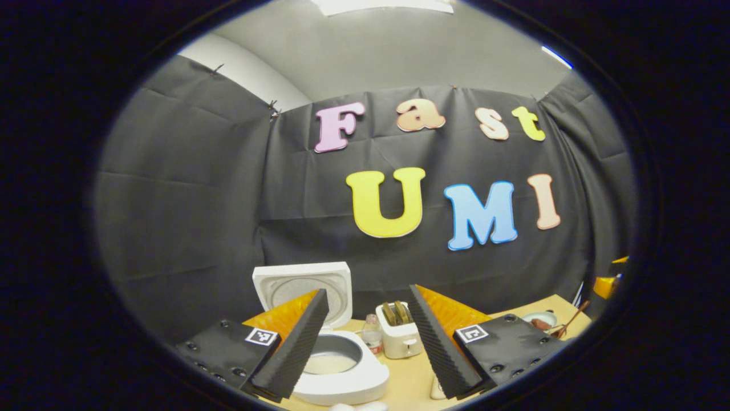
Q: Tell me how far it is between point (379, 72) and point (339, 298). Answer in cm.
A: roughly 222.6 centimetres
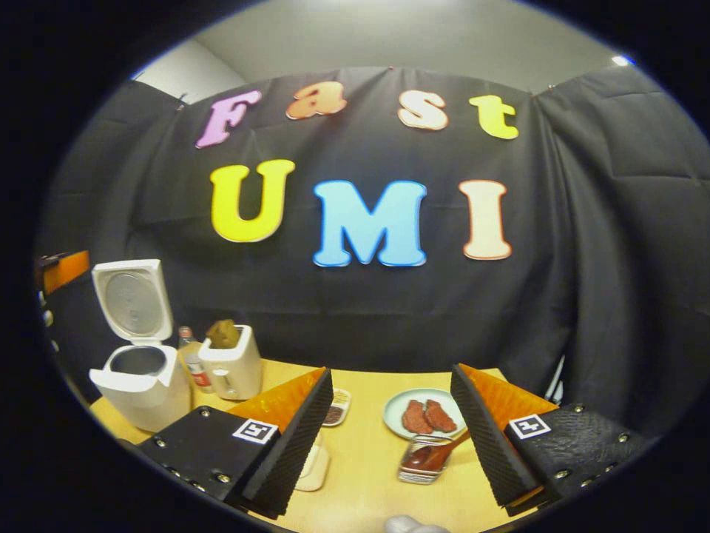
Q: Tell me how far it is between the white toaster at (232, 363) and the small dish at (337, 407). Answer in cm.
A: roughly 26.5 centimetres
